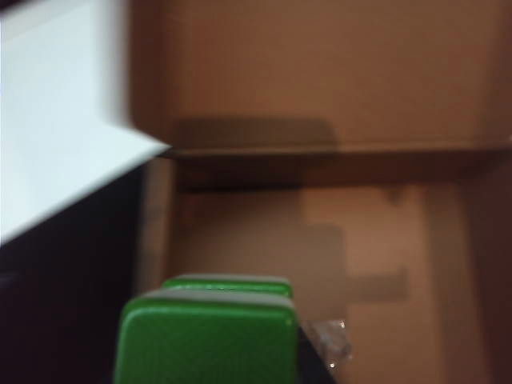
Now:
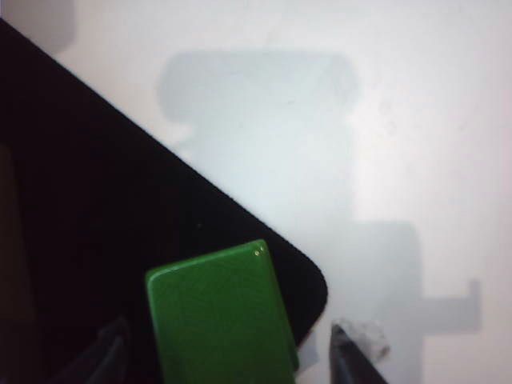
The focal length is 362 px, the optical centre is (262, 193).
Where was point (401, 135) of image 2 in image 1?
out of view
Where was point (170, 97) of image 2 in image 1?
out of view
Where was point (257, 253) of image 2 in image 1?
moved
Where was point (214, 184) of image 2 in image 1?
out of view
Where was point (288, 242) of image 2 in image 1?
out of view
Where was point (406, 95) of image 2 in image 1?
out of view
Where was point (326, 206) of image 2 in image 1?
out of view
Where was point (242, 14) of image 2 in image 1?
out of view
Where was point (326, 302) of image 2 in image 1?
out of view
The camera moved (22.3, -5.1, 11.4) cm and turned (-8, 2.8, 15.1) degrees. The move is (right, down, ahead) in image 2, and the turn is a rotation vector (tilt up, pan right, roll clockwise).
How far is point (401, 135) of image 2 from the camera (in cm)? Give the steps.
Match in image 1: out of view, so can't triangulate
Depth ≈ 15.7 cm
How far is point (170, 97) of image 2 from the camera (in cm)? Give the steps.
Match in image 1: out of view, so can't triangulate
Depth ≈ 15.2 cm
